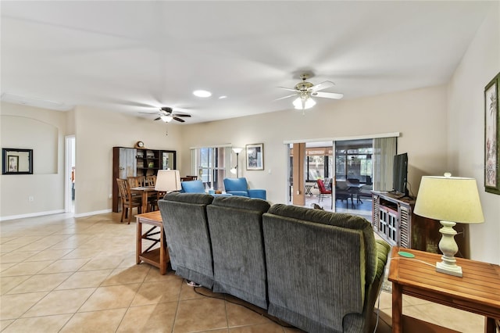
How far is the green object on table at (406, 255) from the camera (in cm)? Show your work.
Edge pixels: (397, 252), (414, 256)
Physical size ~ 12.7 cm
Apparent size = sqrt((414 - 397)**2 + (256 - 252)**2) = 17 px
Focal length ~ 220 px
Depth = focal length * physical size / apparent size = 220 * 12.7 / 17 = 164.4 cm
